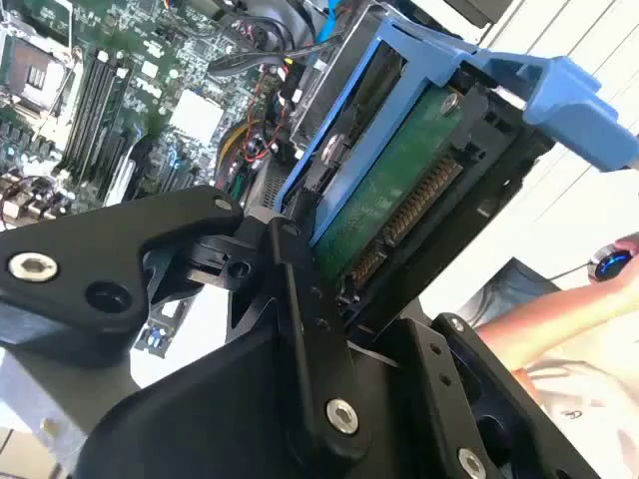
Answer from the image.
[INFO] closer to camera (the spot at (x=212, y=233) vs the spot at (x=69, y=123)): the spot at (x=212, y=233)
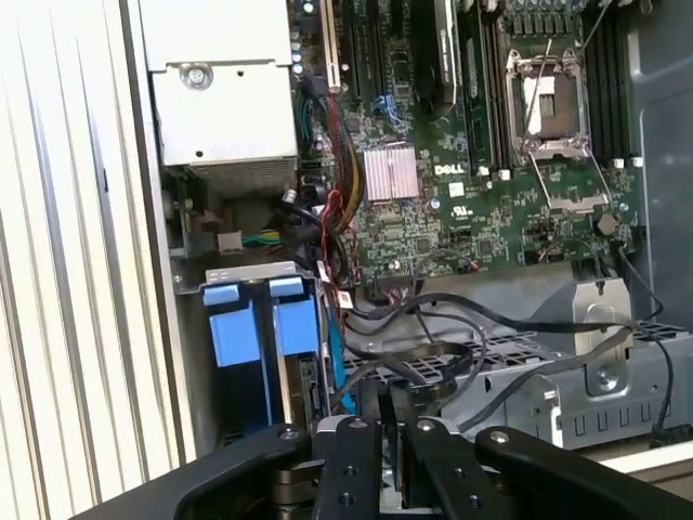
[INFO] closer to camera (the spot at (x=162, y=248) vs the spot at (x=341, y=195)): the spot at (x=162, y=248)
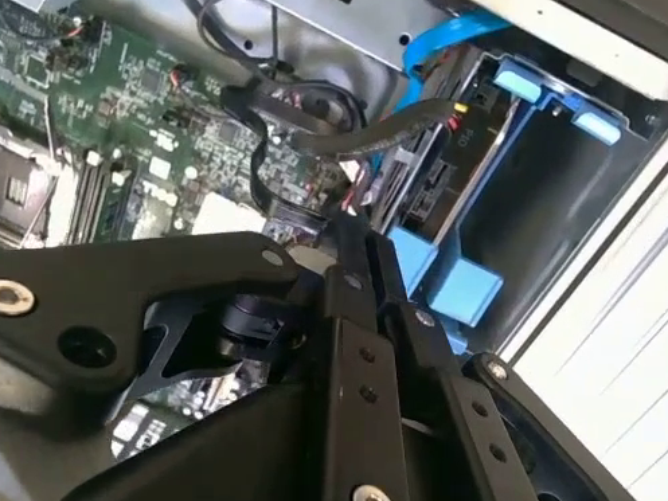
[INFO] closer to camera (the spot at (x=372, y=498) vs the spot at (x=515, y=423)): the spot at (x=372, y=498)
